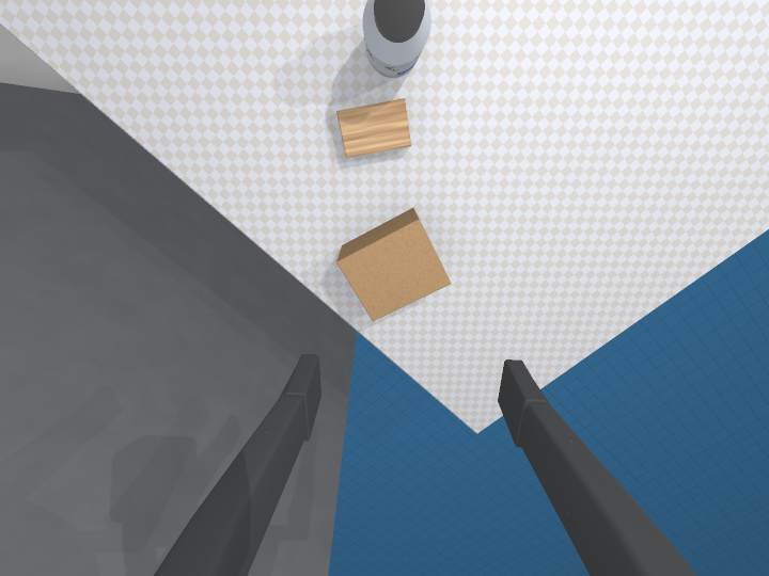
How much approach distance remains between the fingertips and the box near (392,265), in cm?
17.5 cm

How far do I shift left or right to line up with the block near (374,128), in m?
0.024 m left

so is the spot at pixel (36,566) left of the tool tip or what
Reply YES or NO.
YES

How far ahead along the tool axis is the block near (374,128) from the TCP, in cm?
21.0 cm

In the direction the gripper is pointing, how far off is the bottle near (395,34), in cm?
12.9 cm

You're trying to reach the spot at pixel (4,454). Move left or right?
left

